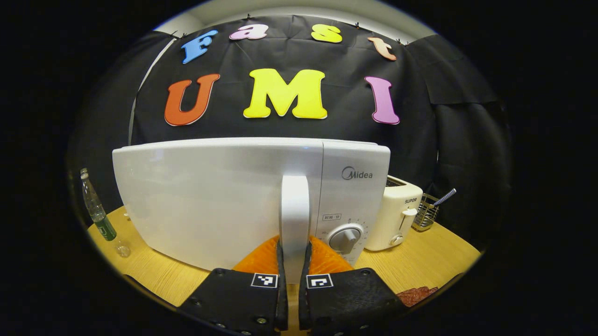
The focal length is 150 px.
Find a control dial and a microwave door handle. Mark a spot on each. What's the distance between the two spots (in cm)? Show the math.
Control dial: at (344, 239), depth ~ 13.4 cm
Microwave door handle: at (295, 215), depth ~ 9.6 cm
Offset across the image ~ 6.8 cm
Depth offset = 13.4 - 9.6 = 3.8 cm
Straight-line distance = sqrt(offset across the image**2 + depth offset**2) = sqrt(6.8**2 + 3.8**2) = 7.8 cm
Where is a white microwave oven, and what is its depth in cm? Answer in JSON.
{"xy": [355, 186], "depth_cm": 12.6}
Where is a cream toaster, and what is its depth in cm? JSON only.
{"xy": [397, 215], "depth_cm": 21.7}
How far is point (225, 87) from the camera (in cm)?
50.7
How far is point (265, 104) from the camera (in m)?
0.548
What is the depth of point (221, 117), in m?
0.530
